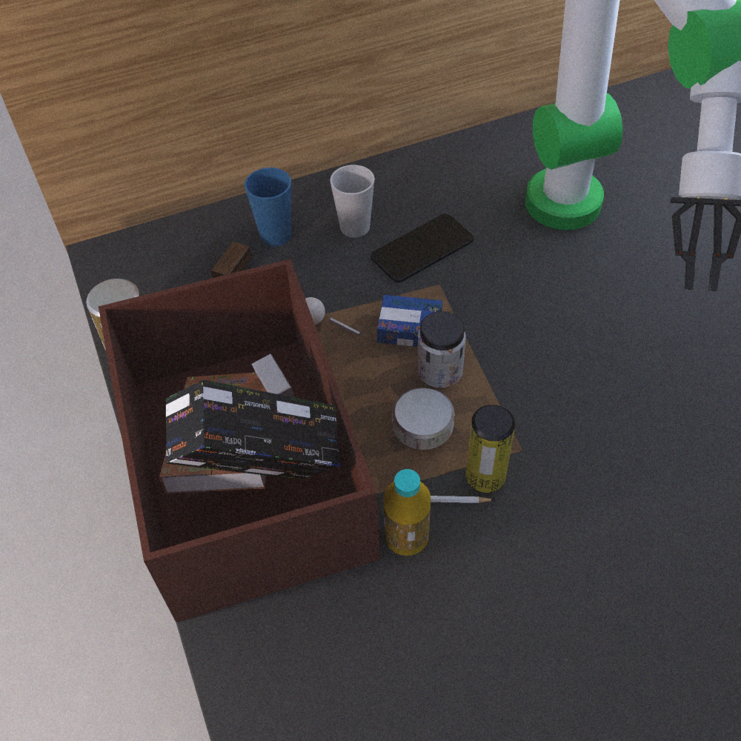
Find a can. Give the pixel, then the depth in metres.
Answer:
[422,419], 1.215 metres

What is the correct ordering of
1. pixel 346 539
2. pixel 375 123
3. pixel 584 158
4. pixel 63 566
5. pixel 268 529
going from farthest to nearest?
1. pixel 63 566
2. pixel 375 123
3. pixel 584 158
4. pixel 346 539
5. pixel 268 529

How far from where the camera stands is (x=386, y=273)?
142.4 centimetres

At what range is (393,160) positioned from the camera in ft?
5.231

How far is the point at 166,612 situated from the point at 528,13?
4.353 feet

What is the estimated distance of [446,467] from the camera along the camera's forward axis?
120.9 centimetres

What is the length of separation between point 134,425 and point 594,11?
2.701 ft

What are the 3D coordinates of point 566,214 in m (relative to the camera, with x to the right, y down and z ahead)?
(0.316, -0.252, 1.449)

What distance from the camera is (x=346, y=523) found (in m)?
1.029

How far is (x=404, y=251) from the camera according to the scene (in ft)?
4.743

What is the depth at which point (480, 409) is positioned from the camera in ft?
3.617

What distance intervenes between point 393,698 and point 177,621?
27.6cm

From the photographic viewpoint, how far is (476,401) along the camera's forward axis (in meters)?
1.273

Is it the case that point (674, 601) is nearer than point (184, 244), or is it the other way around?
point (674, 601)

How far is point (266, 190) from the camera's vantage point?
4.748 ft

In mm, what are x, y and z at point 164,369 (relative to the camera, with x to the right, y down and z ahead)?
(-297, -2, 1298)

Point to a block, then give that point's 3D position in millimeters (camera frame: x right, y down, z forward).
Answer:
(233, 260), at (-217, -173, 1416)

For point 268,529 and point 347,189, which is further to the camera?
point 347,189

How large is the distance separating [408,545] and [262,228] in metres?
0.596
